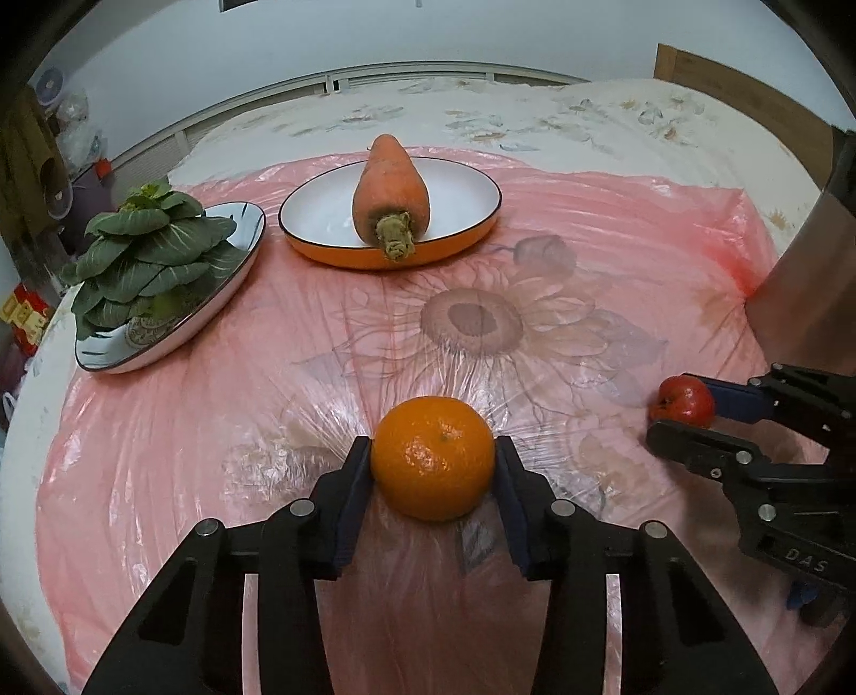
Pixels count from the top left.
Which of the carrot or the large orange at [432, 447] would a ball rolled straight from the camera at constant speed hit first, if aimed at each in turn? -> the large orange
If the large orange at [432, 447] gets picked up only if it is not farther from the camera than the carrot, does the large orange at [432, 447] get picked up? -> yes
